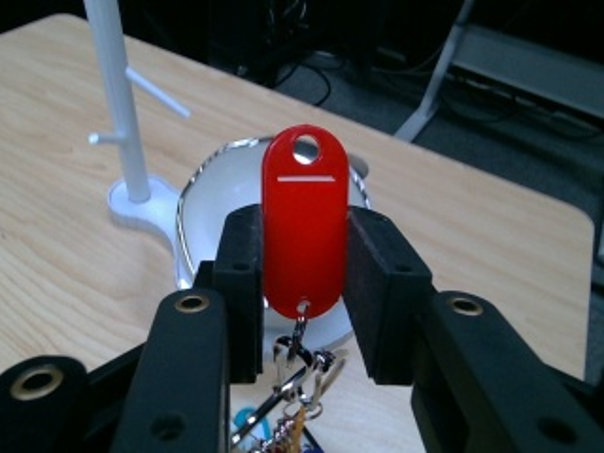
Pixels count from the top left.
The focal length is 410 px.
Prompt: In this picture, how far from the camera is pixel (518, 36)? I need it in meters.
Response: 1.435 m

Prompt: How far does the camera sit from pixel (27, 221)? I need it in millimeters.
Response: 355 mm

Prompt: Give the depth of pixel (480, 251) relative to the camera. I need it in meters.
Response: 0.397 m

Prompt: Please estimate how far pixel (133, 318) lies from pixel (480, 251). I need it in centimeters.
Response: 31.3 cm

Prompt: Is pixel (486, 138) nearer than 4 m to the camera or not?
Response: yes

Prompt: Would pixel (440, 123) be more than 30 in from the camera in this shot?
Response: yes

